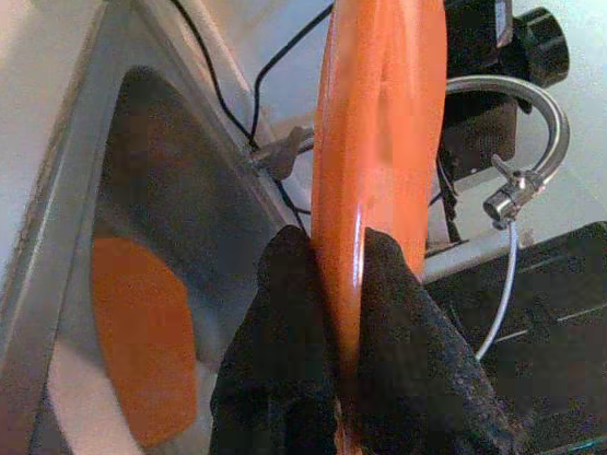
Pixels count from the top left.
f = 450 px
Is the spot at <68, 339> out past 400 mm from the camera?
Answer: No.
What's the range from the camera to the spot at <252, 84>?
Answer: 535 mm.
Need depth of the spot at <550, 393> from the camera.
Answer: 586 mm.
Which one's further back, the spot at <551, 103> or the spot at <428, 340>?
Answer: The spot at <551, 103>.
